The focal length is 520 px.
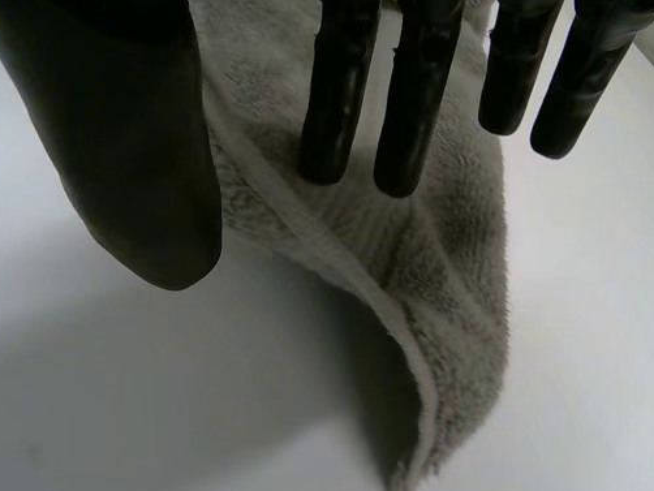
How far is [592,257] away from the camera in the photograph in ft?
1.290

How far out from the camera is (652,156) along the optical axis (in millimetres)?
490

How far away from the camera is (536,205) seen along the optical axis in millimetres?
398

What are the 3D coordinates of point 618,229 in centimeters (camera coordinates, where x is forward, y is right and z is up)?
(42.0, 24.5, 1.3)

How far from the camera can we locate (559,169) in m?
0.429

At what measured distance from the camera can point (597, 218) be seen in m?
0.417

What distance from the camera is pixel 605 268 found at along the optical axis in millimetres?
392

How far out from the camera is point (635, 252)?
41.4 cm

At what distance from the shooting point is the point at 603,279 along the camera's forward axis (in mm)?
385

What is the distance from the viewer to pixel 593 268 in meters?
0.387
